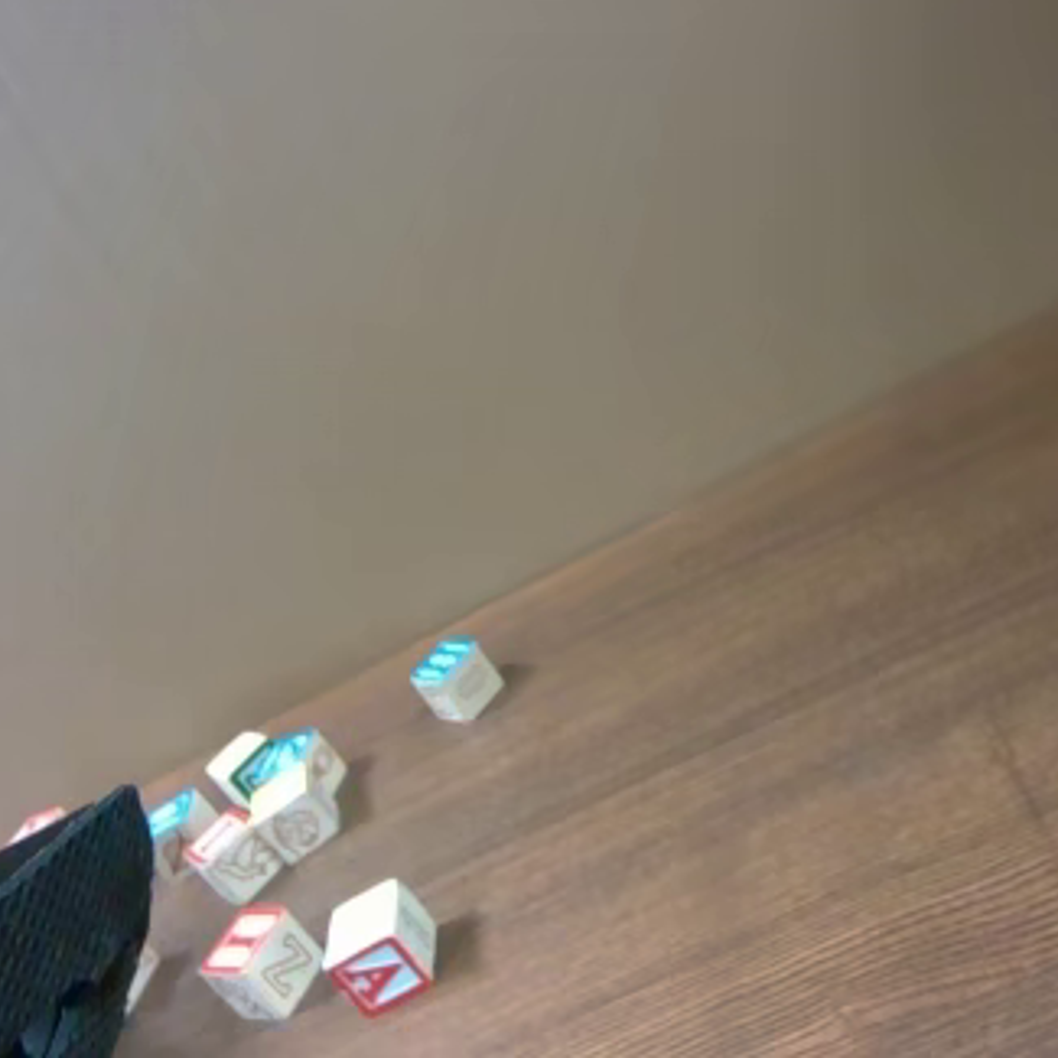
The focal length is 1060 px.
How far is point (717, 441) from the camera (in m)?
0.634
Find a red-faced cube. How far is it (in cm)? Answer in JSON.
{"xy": [385, 939], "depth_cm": 37.7}
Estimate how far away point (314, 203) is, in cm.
56.3
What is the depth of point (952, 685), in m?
0.386
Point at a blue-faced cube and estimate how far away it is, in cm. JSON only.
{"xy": [457, 682], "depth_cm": 54.0}
